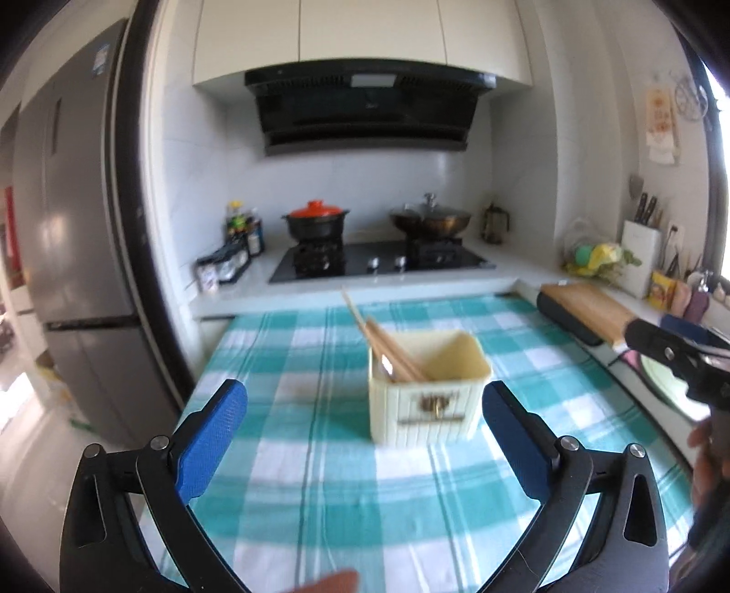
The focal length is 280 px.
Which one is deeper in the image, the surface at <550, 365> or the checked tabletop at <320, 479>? The surface at <550, 365>.
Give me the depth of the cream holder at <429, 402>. 327 millimetres.
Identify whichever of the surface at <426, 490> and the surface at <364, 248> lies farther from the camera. The surface at <364, 248>.
